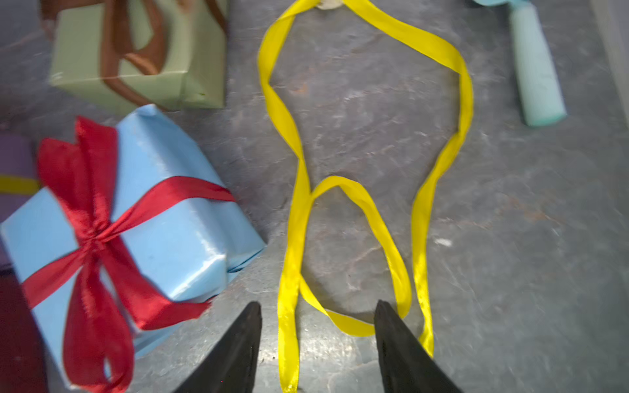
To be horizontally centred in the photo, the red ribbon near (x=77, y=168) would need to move right.
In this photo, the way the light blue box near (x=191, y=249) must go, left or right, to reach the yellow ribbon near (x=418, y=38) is right.
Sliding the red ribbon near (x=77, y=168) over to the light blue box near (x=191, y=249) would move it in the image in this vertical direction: down.
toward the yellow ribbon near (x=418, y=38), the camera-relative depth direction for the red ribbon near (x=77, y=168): farther
